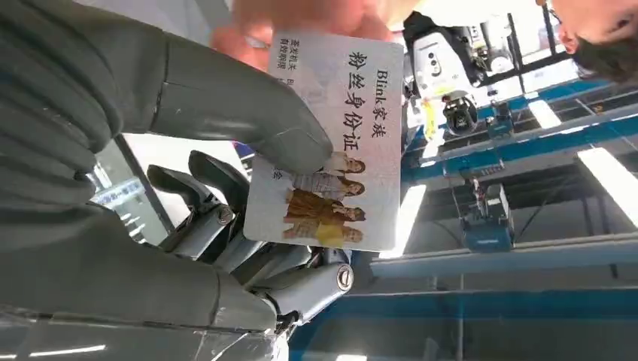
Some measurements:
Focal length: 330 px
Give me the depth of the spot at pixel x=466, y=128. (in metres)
It's roughly 1.81 metres from the lens.
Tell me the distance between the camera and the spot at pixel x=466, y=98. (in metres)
The depth is 1.73 metres.
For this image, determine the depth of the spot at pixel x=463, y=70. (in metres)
About 1.59 metres.
